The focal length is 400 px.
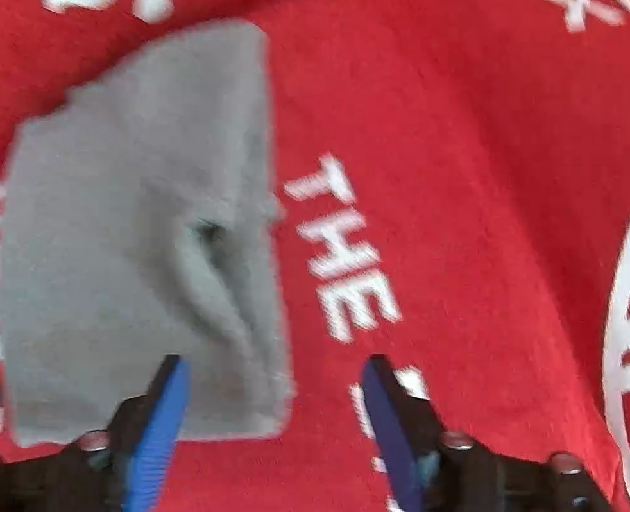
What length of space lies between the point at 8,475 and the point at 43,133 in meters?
0.320

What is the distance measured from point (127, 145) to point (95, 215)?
0.054m

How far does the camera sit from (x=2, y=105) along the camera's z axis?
276 millimetres

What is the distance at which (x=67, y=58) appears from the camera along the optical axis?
0.272 m

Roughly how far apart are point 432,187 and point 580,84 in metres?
0.153

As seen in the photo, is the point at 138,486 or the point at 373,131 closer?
the point at 138,486

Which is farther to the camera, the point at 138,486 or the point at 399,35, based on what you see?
the point at 399,35

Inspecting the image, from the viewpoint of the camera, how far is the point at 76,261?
21.9 centimetres

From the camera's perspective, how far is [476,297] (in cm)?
20.3

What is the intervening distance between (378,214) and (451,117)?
0.088m

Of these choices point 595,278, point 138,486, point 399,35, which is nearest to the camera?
point 138,486

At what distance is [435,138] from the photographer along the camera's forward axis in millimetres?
238

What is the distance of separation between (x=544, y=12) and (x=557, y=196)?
0.175m

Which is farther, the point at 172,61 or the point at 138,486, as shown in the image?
the point at 172,61

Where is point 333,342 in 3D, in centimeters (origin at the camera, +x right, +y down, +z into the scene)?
(1.1, 4.7, 21.2)

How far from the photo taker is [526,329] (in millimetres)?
191

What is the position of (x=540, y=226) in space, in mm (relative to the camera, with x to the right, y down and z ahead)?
(134, -18, 207)

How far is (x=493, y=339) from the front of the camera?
0.194m

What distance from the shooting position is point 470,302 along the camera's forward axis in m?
0.203

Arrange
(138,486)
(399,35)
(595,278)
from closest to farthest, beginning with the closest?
(138,486)
(595,278)
(399,35)

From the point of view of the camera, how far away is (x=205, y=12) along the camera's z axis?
0.295 meters

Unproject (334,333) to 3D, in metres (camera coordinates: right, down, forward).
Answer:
(0.011, 0.042, 0.213)

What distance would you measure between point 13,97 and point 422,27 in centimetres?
37.7
